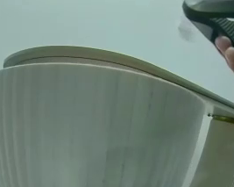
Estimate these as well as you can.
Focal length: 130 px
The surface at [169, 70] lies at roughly 88.9 centimeters from the camera.
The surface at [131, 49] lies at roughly 88.0 centimeters from the camera.
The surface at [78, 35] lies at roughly 86.7 centimeters from the camera.
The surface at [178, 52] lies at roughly 90.7 centimeters from the camera.
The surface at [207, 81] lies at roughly 91.1 centimeters from the camera.
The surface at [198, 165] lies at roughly 54.5 centimeters from the camera.
